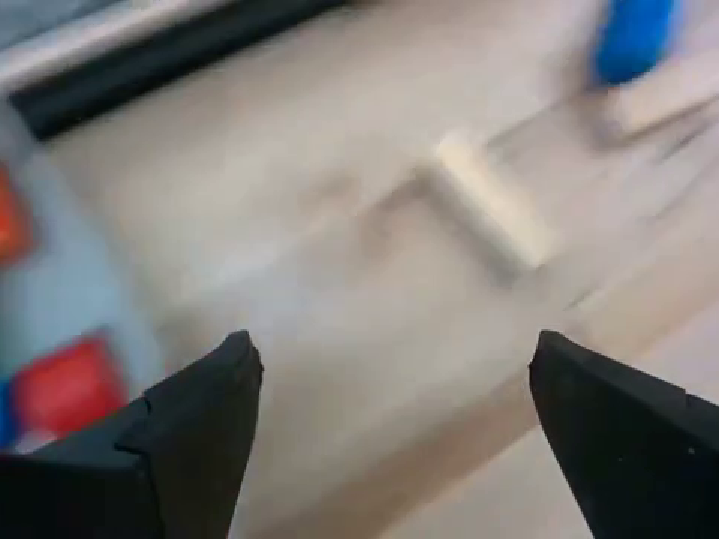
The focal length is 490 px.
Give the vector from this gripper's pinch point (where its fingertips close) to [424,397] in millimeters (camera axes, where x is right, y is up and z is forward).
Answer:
(22, -39, 113)

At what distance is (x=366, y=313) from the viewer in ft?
0.737

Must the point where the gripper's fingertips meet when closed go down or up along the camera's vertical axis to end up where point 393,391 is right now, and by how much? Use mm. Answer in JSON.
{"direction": "down", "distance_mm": 36}

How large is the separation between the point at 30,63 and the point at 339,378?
192 millimetres

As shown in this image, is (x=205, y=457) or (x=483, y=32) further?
(x=483, y=32)

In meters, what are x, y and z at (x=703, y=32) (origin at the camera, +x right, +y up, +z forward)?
(0.197, 0.136, 0.281)

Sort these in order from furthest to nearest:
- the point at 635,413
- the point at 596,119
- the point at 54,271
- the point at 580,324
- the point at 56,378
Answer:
the point at 596,119 → the point at 580,324 → the point at 54,271 → the point at 56,378 → the point at 635,413

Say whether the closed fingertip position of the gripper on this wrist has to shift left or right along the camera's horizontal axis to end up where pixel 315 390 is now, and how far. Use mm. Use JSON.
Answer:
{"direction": "left", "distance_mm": 28}

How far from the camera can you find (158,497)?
60mm

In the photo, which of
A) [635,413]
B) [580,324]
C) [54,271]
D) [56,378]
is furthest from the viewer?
[580,324]

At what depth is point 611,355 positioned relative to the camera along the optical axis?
9.48 inches

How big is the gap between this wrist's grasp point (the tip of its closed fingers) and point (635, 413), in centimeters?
5.0

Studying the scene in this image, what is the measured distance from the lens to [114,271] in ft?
0.680

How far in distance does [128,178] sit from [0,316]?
78 mm

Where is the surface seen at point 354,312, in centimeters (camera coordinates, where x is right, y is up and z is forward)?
(-0.3, -2.0, 22.4)

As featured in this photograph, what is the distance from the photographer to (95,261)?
20.6 centimetres

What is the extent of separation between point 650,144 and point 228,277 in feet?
0.761

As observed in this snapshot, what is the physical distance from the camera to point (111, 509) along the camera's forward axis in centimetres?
5.0

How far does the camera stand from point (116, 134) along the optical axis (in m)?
0.219

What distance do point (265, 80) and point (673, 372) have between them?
24.9cm

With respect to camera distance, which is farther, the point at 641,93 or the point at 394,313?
the point at 641,93

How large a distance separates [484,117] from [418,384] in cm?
13.8

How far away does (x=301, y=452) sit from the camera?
21.0 centimetres

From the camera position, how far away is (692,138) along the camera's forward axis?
26.8 centimetres

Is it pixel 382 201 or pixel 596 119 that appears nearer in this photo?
pixel 382 201

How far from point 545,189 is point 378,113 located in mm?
94

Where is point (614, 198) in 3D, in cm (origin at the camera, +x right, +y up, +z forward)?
(13.3, 3.7, 25.5)
